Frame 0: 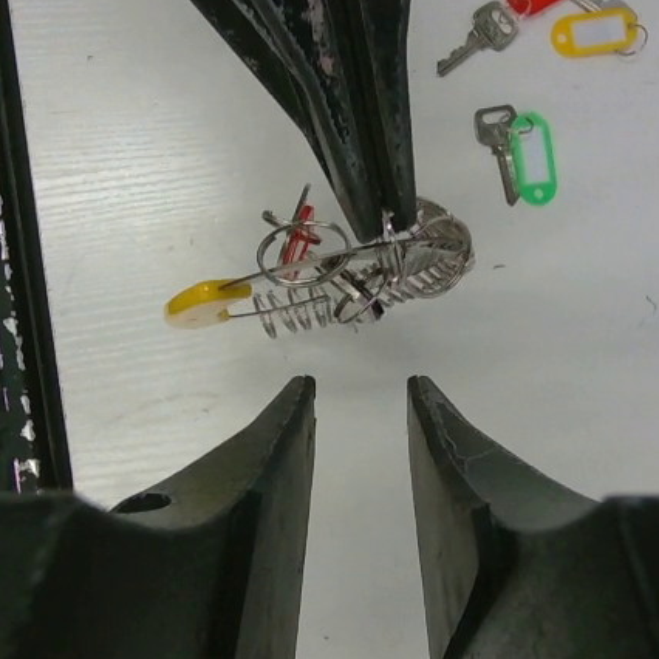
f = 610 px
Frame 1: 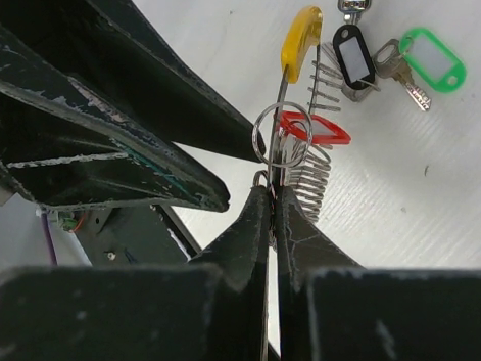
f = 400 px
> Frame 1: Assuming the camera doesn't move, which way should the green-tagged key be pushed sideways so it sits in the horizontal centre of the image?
Left
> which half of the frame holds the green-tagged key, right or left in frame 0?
Right
